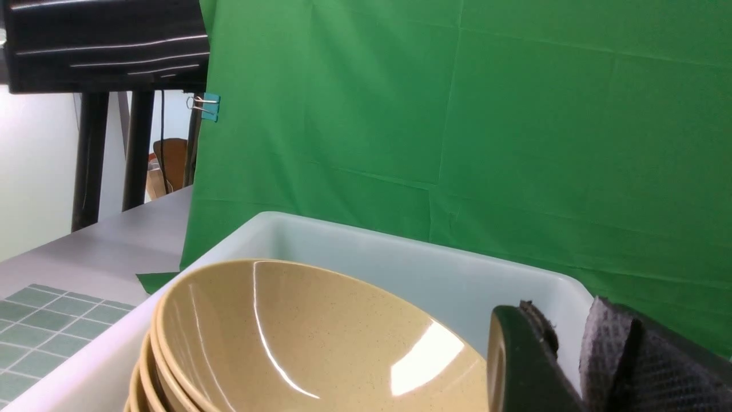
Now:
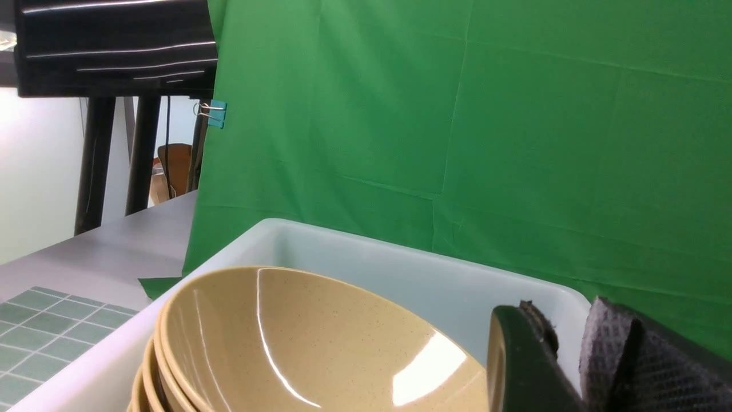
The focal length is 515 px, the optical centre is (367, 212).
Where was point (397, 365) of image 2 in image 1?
[395, 356]
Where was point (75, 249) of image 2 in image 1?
[72, 246]
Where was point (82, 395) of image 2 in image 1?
[79, 390]
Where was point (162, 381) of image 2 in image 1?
[160, 376]
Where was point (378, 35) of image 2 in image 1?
[372, 25]
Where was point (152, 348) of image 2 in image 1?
[149, 343]
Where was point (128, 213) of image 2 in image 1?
[125, 208]
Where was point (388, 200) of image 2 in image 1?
[384, 191]
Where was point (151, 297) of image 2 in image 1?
[148, 292]
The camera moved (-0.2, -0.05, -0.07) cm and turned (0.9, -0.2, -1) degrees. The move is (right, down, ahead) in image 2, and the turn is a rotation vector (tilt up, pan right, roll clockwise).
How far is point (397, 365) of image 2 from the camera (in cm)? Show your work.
Same point in image 1: (395, 356)
Lens distortion: small
Corrected for the turn = (395, 356) rotated by (-0.9, 0.2, 1) degrees = (394, 365)
Shift in x = 394 - 397 = -3 px, too small to triangulate
Depth ~ 40.2 cm
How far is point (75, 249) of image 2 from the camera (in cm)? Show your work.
Same point in image 1: (72, 246)
Lens distortion: small
Corrected for the turn = (72, 246) rotated by (-0.9, 0.2, 1) degrees = (73, 249)
Shift in x = 73 - 75 = -2 px, too small to triangulate
Depth ~ 81.4 cm
